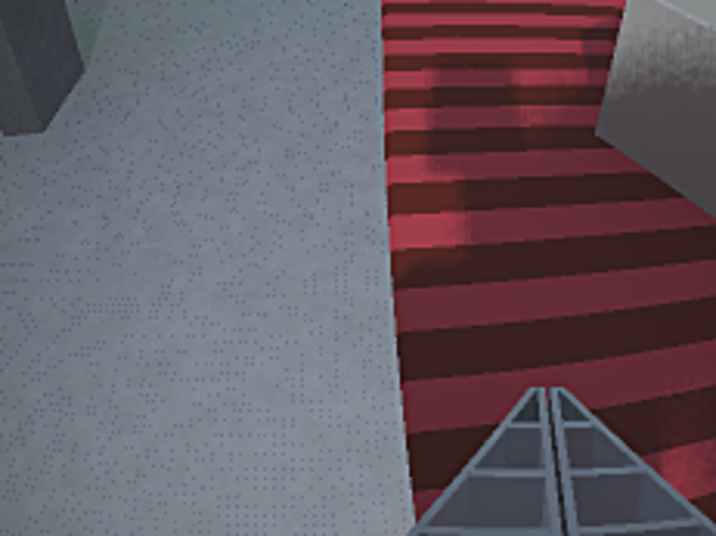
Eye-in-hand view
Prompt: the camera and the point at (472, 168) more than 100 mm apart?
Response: yep

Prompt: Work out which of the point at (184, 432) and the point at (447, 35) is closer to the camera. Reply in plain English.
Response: Comparing how far the point at (184, 432) and the point at (447, 35) are from the camera, the nearer is the point at (447, 35).

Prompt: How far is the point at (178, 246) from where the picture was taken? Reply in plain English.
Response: The distance between the lens and the point at (178, 246) is 1242 mm.

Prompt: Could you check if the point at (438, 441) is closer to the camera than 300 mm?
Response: yep

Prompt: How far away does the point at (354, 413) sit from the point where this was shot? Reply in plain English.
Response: The depth of the point at (354, 413) is 961 mm.

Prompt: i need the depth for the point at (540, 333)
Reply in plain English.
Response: The z-distance from the camera to the point at (540, 333) is 164 mm.

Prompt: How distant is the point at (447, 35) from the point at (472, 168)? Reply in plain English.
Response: The vector from the point at (472, 168) to the point at (447, 35) has a length of 112 mm.

